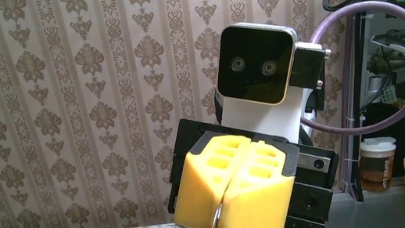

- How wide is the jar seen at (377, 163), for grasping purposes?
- Best guess: 8.0 centimetres.
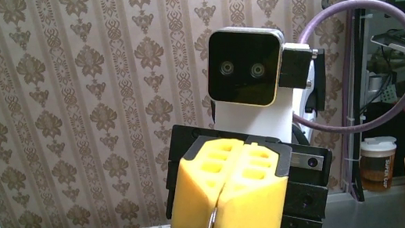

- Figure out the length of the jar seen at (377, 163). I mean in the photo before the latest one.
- It comes to about 14.1 centimetres.
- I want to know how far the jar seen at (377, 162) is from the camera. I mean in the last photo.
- Around 78.6 centimetres.
